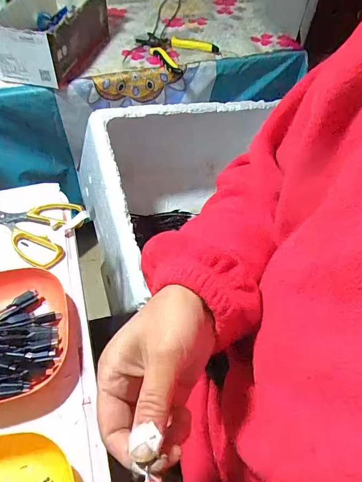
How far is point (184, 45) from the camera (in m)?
0.69
